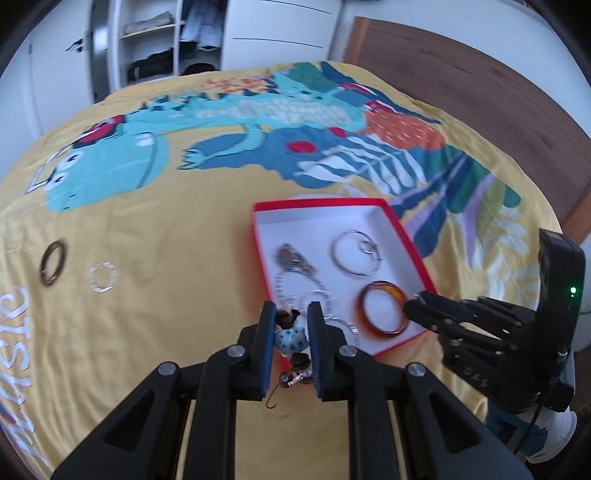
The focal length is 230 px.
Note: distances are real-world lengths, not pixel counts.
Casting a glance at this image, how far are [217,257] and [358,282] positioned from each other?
17.7 centimetres

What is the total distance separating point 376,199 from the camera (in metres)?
0.32

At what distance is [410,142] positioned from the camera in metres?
0.50

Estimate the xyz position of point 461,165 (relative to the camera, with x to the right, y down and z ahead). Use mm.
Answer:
(417, -208, 419)

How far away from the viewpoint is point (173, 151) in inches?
14.79

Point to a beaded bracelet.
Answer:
(292, 338)

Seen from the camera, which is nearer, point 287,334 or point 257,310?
point 287,334

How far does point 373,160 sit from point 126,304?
0.52 m

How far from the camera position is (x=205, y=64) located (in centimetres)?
125.0

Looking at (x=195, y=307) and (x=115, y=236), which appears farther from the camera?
(x=115, y=236)

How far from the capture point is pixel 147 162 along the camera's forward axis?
0.35 metres

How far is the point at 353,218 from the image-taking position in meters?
0.34

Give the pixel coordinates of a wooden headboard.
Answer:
(480, 96)

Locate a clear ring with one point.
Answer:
(102, 278)

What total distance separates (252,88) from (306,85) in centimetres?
23.8

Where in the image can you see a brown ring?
(54,262)

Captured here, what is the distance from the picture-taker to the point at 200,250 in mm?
263

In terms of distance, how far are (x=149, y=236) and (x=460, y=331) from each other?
34.8 cm

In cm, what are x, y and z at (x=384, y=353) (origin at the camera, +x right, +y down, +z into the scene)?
(10.5, 12.0, 22.5)

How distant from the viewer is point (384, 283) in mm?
272

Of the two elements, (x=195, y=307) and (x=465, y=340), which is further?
(x=195, y=307)
